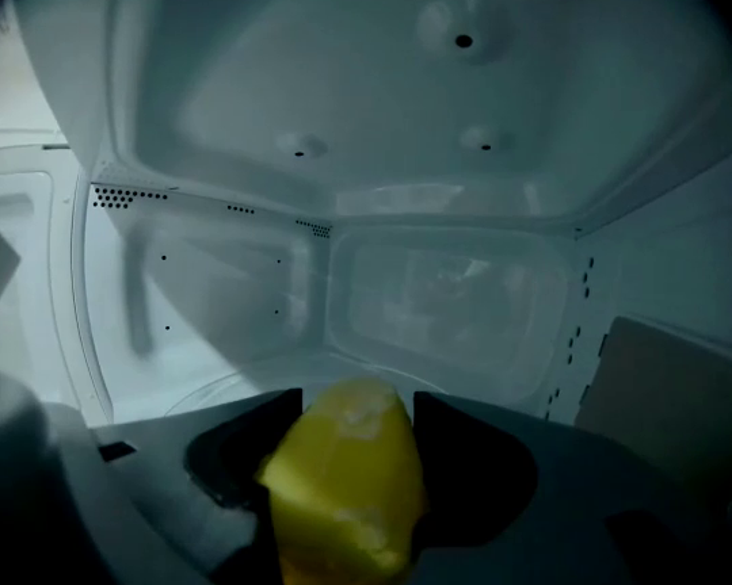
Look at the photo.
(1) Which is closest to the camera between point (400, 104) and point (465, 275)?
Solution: point (400, 104)
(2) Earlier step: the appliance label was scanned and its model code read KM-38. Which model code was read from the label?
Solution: The model code read from the label was KM-38.
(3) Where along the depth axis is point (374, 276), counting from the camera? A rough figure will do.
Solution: 259 millimetres
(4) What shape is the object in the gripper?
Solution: It is a chunky, irregular block that narrows to a rounded top.
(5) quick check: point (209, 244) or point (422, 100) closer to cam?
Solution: point (422, 100)
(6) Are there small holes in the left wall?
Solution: Yes, several small holes.
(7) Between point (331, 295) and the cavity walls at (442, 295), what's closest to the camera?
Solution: the cavity walls at (442, 295)
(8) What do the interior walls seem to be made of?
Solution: They seem to be made of smooth painted metal.
